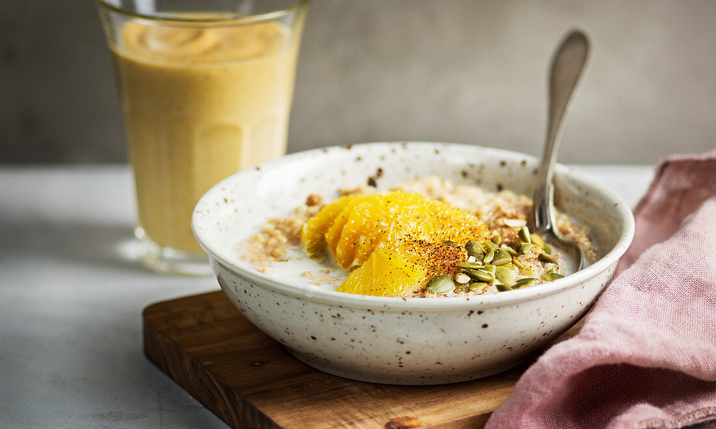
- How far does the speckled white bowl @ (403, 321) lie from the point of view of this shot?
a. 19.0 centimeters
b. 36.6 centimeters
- b
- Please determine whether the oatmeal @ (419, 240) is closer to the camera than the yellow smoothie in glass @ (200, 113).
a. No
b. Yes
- b
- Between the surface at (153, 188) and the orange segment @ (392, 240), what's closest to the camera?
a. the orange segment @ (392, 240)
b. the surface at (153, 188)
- a
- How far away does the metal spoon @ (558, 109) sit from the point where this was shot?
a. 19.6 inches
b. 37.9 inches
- a
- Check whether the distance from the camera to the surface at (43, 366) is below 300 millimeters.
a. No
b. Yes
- a
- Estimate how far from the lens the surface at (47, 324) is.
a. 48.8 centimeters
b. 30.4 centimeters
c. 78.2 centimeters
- a
